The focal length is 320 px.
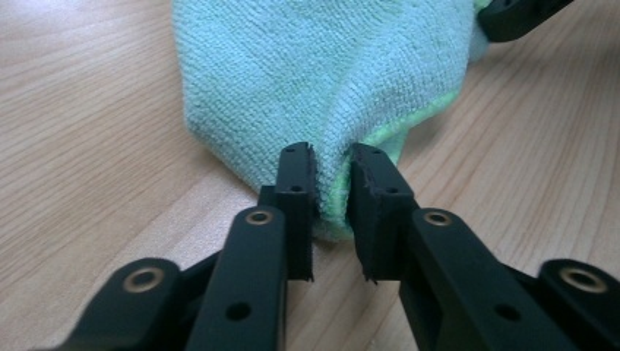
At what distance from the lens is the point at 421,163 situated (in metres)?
0.13

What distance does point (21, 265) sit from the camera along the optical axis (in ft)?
0.30

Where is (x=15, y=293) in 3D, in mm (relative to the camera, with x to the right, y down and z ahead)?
(-84, 33, 89)

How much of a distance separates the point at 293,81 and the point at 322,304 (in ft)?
0.24

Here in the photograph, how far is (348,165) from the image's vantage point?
0.10 metres

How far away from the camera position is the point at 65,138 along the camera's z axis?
0.11 metres

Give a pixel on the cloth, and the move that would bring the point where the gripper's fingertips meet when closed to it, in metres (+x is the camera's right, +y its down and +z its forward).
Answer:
[322,88], offset (-0.006, -0.031, -0.006)

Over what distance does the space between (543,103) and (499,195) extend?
6.3cm

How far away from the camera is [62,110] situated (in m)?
0.12

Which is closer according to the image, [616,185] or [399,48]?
[399,48]

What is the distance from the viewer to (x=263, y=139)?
10.0 cm

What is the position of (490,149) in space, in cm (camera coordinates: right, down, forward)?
(7.7, -1.1, 13.4)

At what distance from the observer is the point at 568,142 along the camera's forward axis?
0.14m

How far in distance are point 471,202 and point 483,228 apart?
0.41 inches

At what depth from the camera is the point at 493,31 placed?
0.466 feet

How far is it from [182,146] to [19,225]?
0.177ft

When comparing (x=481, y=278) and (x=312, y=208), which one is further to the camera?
(x=312, y=208)

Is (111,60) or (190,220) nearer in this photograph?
(190,220)
